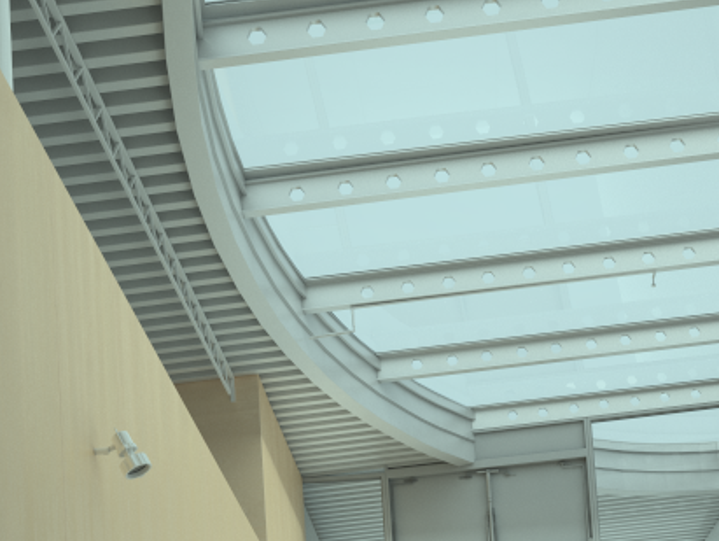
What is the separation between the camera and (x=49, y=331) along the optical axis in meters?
5.70

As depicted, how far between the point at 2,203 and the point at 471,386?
30.1 feet

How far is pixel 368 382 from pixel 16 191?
7.55 m

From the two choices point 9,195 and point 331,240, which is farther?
point 331,240

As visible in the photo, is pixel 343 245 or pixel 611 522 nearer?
pixel 343 245

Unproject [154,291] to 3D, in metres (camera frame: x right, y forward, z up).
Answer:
(-1.34, 10.46, -0.17)

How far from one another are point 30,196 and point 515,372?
8.69 m

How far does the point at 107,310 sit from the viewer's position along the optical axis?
6.74 meters

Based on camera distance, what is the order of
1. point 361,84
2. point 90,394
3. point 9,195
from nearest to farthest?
point 9,195, point 90,394, point 361,84

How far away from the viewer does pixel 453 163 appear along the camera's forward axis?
10088 mm

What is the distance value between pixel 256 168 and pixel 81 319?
3921 millimetres

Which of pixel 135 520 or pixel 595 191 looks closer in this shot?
pixel 135 520

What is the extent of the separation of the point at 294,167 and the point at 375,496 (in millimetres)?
5218

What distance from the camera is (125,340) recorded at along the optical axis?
7.02 metres

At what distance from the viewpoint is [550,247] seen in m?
11.6

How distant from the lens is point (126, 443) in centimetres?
609

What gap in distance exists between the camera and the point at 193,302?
1051 cm

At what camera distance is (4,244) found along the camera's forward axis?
17.3 feet

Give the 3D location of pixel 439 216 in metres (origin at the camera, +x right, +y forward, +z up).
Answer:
(0.56, 10.91, 0.35)

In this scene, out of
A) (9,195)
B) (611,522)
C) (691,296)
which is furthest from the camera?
(611,522)

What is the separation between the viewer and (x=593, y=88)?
9594mm

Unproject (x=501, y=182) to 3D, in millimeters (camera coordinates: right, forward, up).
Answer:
(895, 10025, 519)

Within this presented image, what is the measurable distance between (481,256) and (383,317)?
4.03 ft
